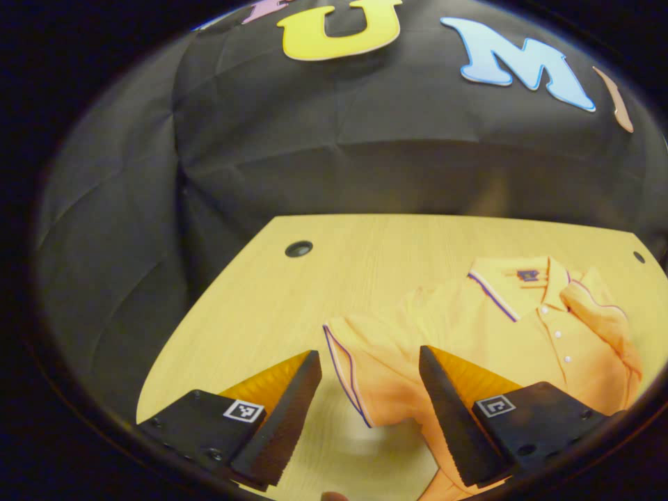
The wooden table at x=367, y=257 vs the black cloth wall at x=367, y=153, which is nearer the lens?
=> Going with the wooden table.
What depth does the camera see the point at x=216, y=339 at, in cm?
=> I'd say 27.7cm.
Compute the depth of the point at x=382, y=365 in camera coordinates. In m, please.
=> Its depth is about 0.210m.
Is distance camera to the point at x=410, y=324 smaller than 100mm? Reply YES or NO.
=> NO
